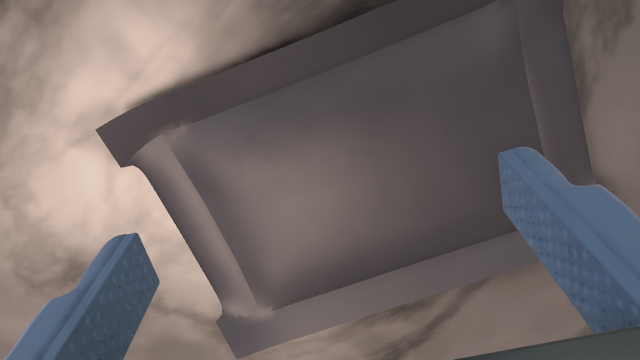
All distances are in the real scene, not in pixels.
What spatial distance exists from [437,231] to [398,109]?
0.191ft

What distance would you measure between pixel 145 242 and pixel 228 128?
0.072 meters

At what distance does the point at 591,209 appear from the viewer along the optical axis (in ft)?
0.344

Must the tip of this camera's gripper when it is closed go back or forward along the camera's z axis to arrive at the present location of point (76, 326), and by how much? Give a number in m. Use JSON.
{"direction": "back", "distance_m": 0.038}

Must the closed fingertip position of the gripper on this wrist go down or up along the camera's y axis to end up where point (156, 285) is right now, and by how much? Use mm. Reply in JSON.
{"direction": "down", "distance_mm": 21}

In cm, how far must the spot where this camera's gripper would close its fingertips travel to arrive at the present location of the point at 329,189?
4.9

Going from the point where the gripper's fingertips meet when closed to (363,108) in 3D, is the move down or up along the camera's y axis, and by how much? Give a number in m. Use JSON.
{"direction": "up", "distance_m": 0.040}

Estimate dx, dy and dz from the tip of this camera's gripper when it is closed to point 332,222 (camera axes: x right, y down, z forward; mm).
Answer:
(6, 5, 54)

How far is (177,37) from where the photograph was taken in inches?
7.36

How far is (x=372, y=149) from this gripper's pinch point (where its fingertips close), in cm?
5.2

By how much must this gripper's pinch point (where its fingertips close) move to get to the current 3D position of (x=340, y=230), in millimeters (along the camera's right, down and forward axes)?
(9, 9, 56)

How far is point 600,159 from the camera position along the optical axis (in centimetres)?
20.9

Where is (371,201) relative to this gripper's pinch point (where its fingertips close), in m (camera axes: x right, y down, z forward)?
(0.022, -0.004, 0.050)

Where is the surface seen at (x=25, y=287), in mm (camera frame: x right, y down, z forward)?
(-140, 51, 234)

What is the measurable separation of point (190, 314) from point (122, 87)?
0.373ft

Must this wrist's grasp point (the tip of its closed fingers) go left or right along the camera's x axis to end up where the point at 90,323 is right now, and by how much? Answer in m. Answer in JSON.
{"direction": "left", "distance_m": 0.055}

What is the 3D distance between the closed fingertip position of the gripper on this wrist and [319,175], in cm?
4.8

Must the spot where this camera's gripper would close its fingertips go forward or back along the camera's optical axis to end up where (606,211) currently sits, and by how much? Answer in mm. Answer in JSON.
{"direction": "back", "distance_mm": 49}

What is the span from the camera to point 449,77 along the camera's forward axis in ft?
0.603

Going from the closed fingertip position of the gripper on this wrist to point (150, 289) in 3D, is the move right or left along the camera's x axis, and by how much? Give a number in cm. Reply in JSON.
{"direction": "left", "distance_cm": 5.2}
